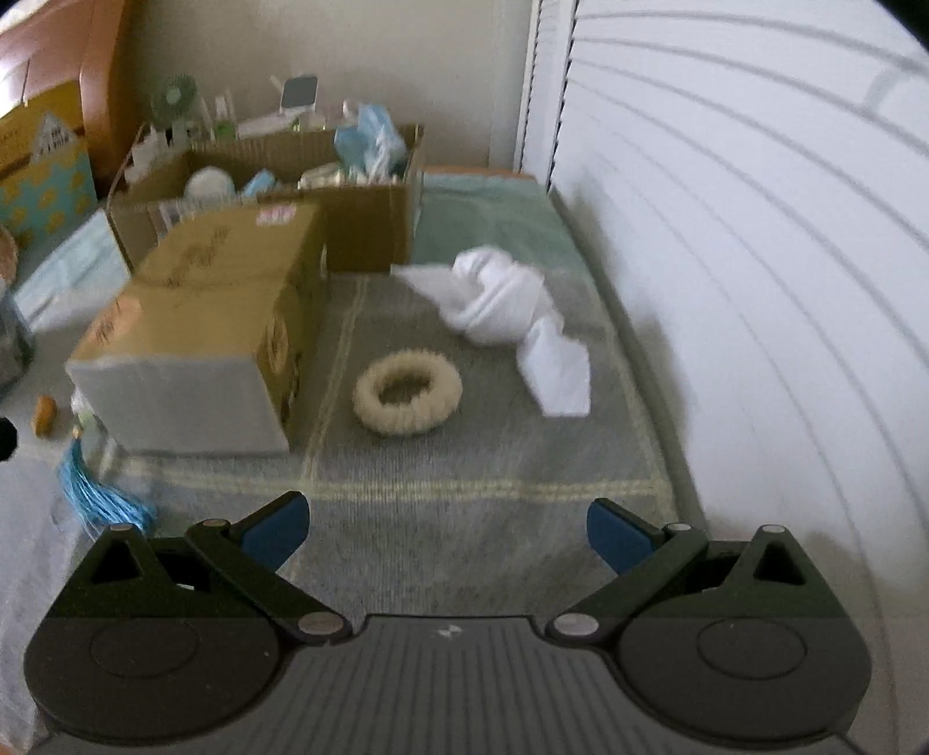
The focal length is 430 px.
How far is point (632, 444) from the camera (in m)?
0.186
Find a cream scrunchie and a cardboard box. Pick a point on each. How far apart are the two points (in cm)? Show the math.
Cream scrunchie: at (427, 410), depth ≈ 17.4 cm
Cardboard box: at (195, 360), depth ≈ 13.1 cm
Gap across the image ≈ 8.1 cm
Depth gap = 17.4 - 13.1 = 4.3 cm
Total distance = √(gap across the image² + depth gap²) = √(8.1² + 4.3²) = 9.2 cm
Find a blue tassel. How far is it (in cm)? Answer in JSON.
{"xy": [101, 507], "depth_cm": 13.9}
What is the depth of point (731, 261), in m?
0.154
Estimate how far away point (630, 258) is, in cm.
26.0
